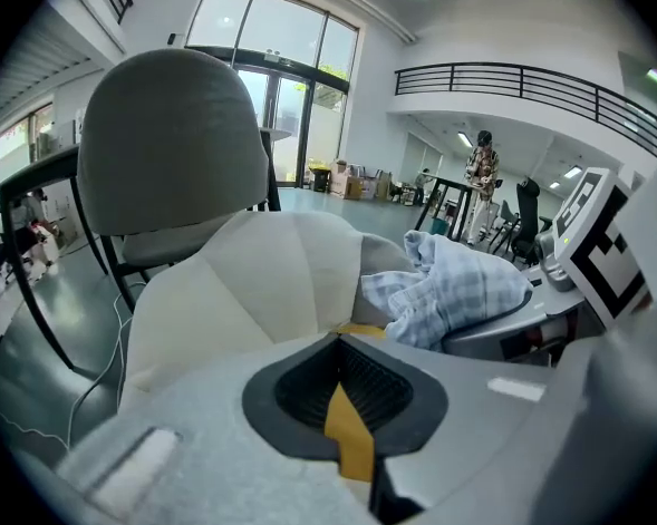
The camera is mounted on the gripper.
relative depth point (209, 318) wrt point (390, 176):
-12.7ft
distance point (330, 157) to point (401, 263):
12.8ft
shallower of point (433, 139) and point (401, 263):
Point (401, 263)
